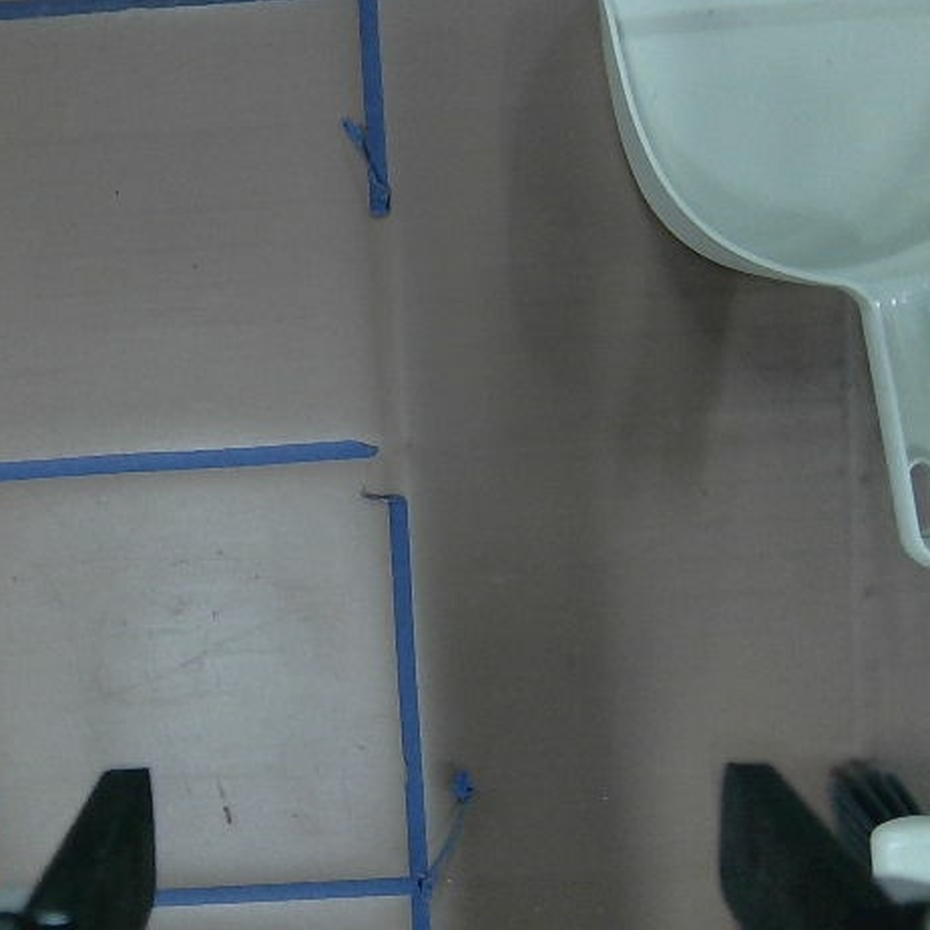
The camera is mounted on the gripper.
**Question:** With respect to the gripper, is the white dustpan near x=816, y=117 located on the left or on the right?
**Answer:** right

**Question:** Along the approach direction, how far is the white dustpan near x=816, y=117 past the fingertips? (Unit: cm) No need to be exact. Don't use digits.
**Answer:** thirty-four centimetres

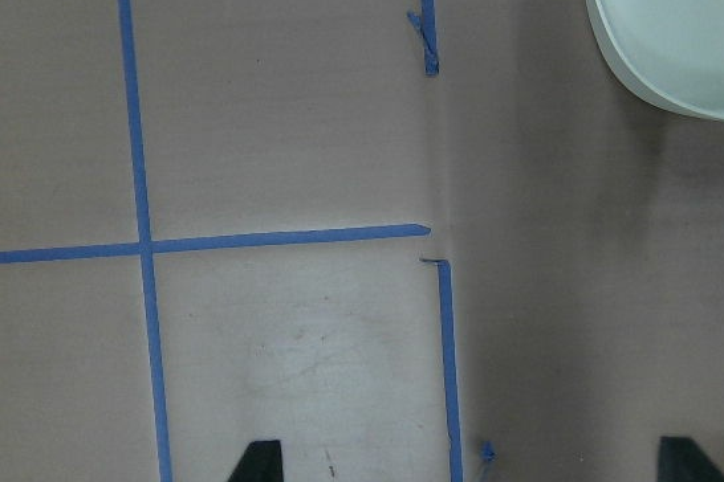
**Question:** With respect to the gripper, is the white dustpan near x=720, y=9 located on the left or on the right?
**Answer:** right

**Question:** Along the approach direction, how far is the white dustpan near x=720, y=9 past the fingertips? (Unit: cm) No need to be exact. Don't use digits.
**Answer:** thirty-four centimetres

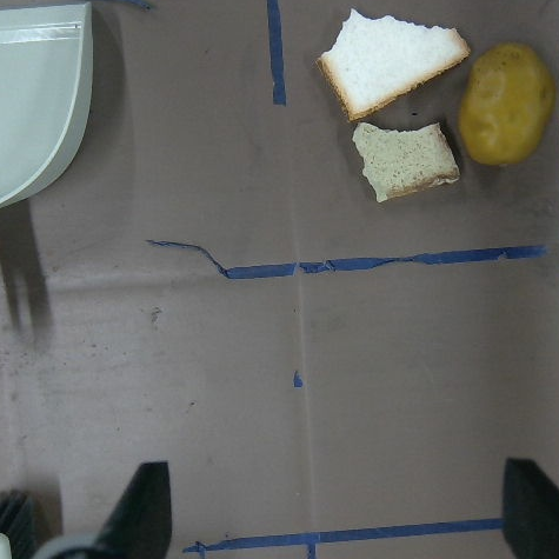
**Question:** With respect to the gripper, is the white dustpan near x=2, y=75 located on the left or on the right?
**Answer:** left

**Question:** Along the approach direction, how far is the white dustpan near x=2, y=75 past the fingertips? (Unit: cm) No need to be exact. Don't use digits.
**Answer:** thirty centimetres

